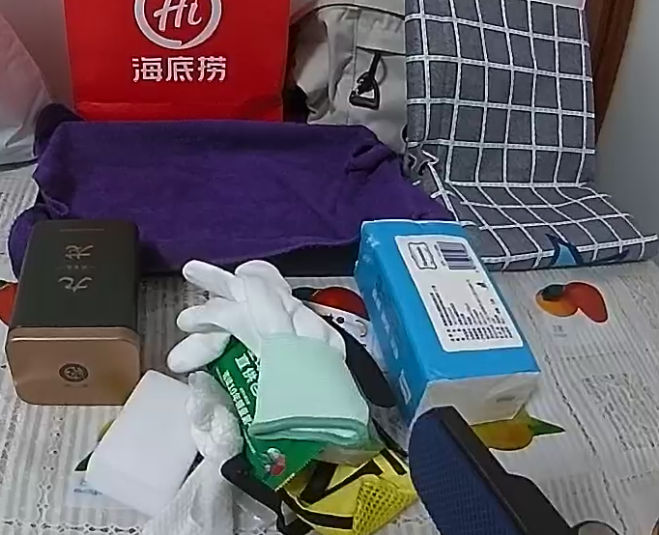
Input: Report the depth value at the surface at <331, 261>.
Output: 0.484 m
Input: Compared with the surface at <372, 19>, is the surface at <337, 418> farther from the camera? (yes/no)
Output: no
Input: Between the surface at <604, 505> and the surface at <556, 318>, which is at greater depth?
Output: the surface at <556, 318>
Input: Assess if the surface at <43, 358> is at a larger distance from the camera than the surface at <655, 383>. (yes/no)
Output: no
